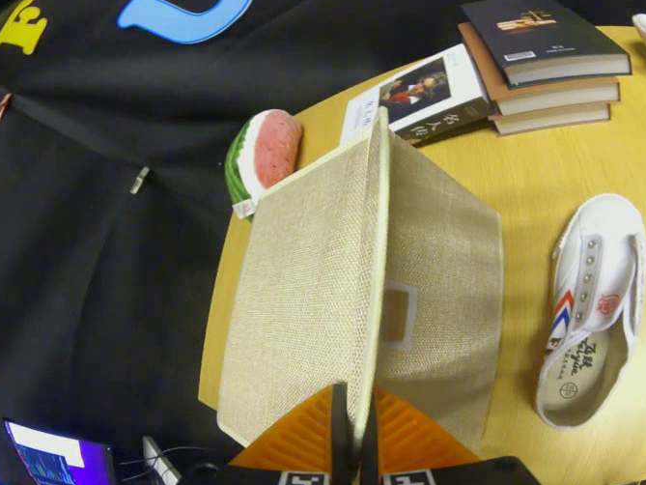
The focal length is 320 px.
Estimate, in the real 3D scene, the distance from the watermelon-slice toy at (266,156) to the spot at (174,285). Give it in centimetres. 69
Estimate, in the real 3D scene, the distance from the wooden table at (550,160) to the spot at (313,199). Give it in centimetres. 31
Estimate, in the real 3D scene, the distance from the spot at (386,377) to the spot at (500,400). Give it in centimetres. 21
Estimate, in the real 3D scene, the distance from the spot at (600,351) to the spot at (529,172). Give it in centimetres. 25
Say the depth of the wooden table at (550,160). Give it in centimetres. 30
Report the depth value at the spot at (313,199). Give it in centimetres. 22
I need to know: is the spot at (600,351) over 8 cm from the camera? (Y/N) Y
